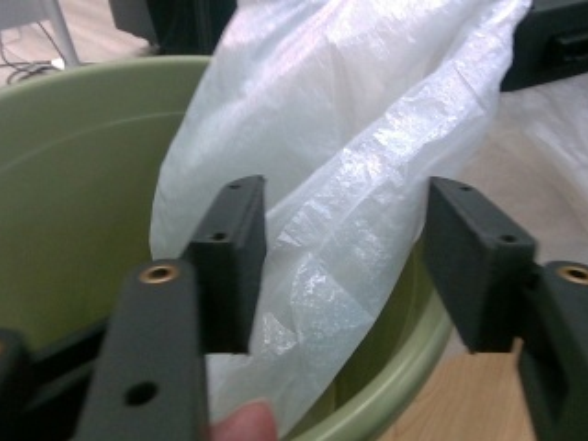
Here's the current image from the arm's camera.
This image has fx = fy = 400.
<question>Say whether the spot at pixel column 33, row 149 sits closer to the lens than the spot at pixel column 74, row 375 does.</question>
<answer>no</answer>
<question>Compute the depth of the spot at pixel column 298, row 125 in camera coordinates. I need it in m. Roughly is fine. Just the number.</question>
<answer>0.15</answer>
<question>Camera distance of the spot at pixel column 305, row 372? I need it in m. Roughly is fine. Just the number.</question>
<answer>0.11</answer>
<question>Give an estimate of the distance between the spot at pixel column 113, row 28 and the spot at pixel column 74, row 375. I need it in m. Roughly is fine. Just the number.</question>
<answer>2.65</answer>
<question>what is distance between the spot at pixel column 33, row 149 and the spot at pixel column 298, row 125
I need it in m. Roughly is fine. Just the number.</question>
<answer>0.14</answer>
